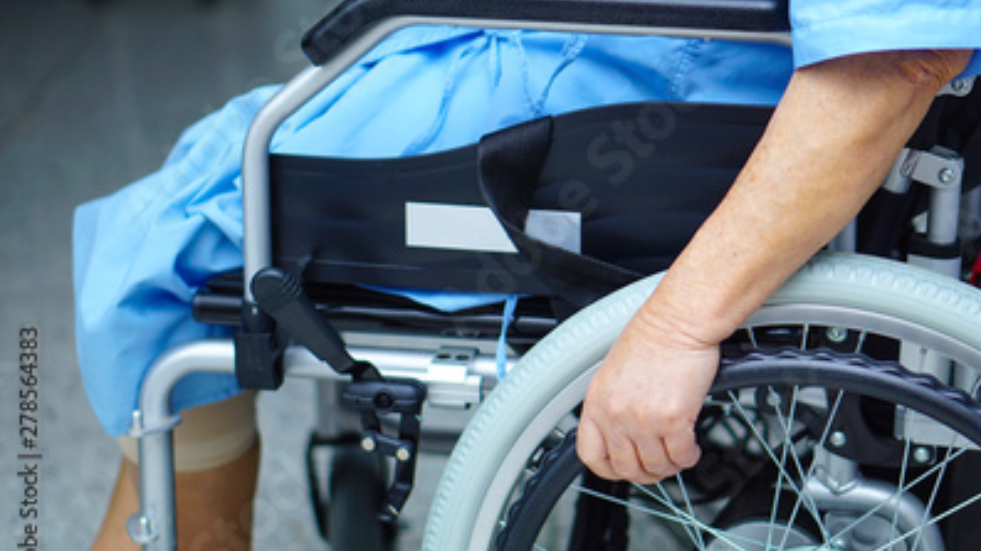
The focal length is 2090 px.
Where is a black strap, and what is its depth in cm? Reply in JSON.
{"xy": [515, 203], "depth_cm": 152.0}
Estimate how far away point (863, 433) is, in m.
1.526
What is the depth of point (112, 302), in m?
1.584
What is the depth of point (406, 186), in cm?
156.3
